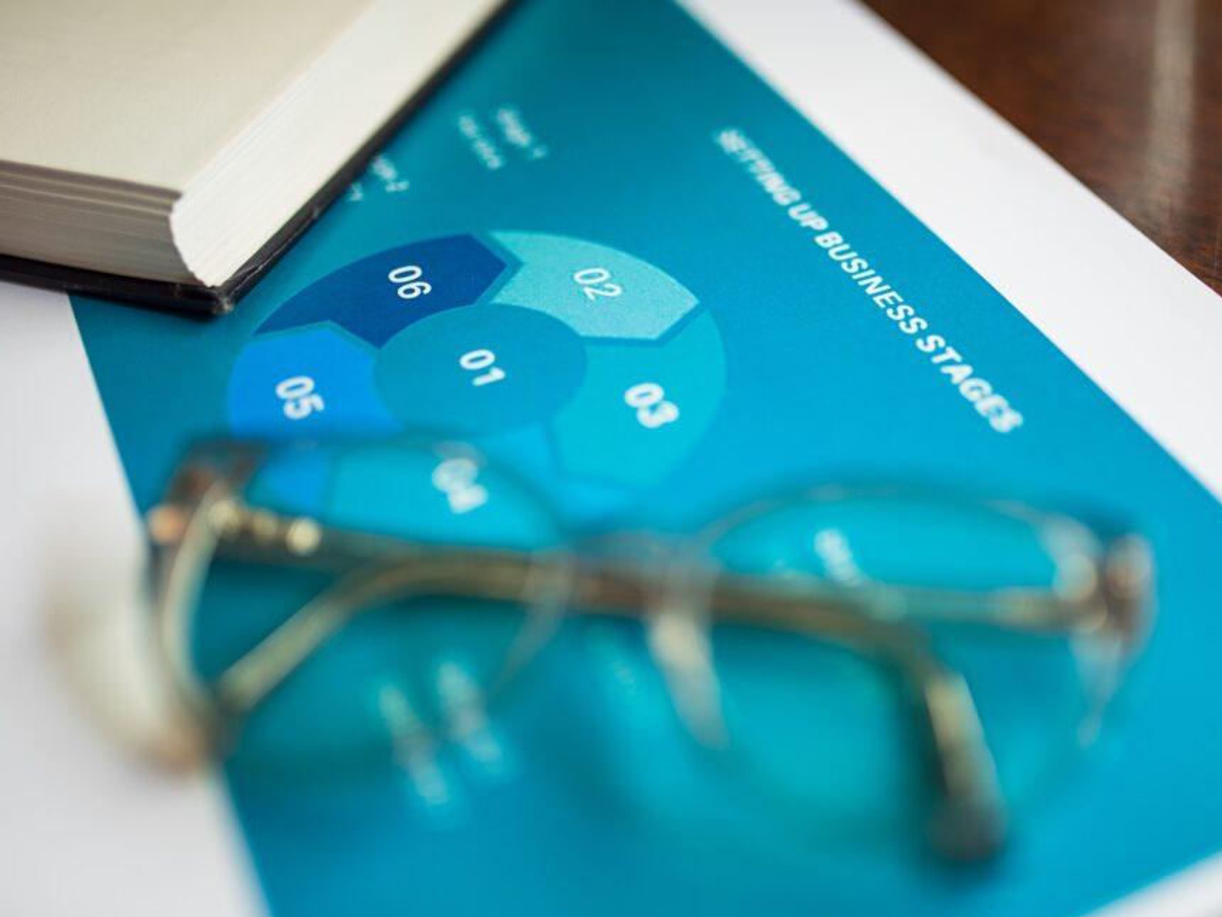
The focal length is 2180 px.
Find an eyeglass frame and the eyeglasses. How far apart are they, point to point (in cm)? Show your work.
Eyeglass frame: at (618, 593), depth: about 30.4 cm
Eyeglasses: at (708, 639), depth: about 30.0 cm
Gap across the image: about 1.4 cm
Depth gap = 30.4 - 30.0 = 0.4 cm
Distance = sqrt(gap across the image^2 + depth gap^2) = sqrt(1.4^2 + 0.4^2) = 1.5 cm
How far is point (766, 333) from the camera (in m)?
0.35
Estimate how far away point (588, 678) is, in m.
0.30
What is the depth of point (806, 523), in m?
0.31
